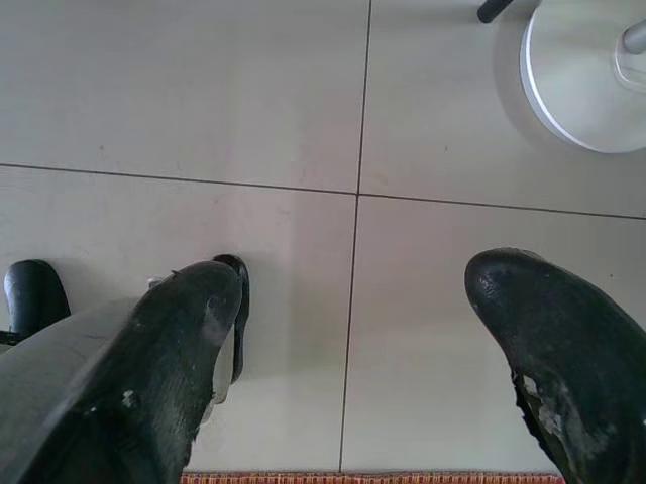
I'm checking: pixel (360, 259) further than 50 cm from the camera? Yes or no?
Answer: yes
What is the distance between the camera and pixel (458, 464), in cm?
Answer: about 67.1 cm
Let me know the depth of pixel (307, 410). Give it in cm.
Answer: about 64.7 cm
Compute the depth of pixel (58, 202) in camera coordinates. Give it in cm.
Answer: about 59.0 cm
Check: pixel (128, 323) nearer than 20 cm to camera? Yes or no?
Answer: yes
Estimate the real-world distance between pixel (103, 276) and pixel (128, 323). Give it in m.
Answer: about 0.611 m
